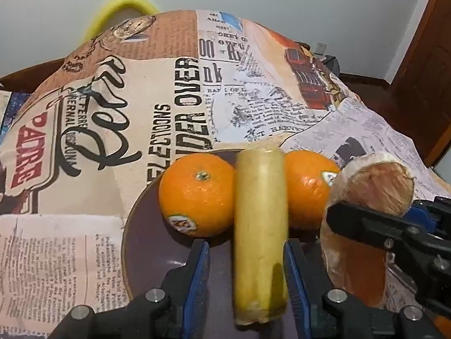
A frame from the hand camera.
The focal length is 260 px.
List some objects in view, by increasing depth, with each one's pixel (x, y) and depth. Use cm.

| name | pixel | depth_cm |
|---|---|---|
| yellow cylindrical food | [260, 290] | 13.6 |
| orange fruit | [196, 192] | 16.5 |
| orange fruit | [310, 175] | 18.0 |

